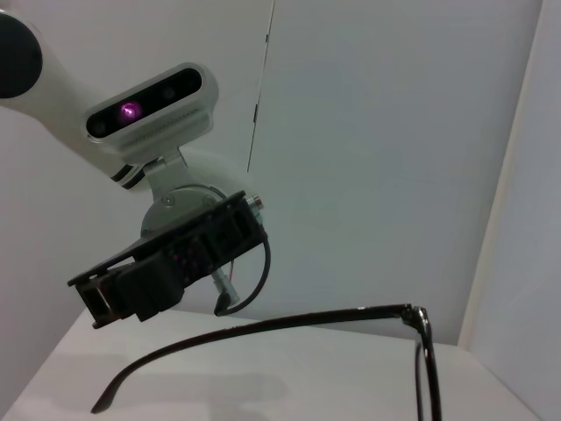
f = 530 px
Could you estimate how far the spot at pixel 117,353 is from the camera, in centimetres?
It's about 67.8 cm away.

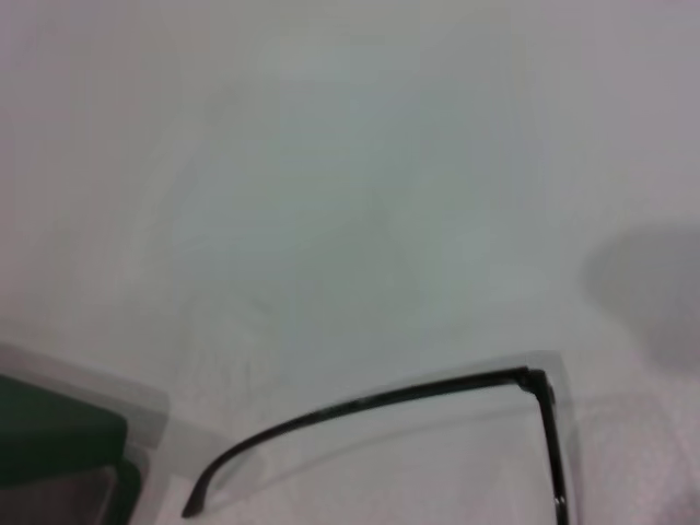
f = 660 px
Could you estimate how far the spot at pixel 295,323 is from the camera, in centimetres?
It's about 26.8 cm away.

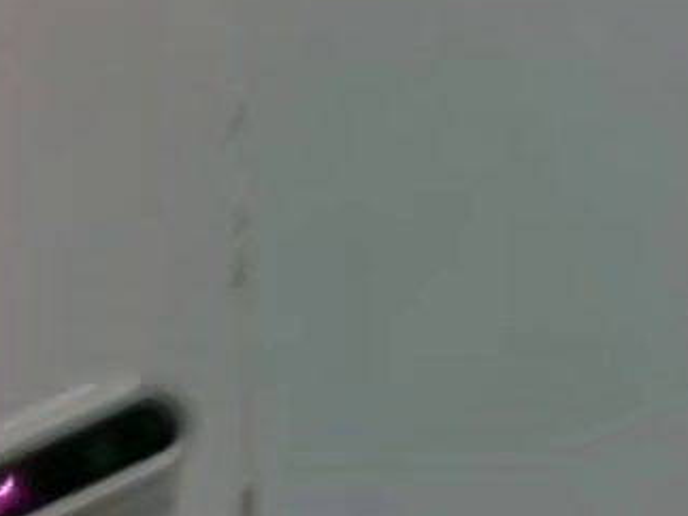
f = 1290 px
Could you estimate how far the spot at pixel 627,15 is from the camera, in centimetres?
It's about 82.3 cm away.

